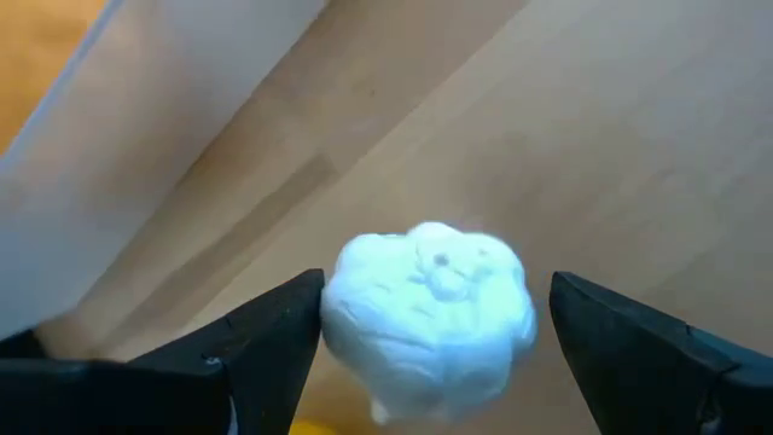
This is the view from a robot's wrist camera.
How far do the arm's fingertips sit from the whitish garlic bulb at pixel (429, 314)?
roughly 0.020 m
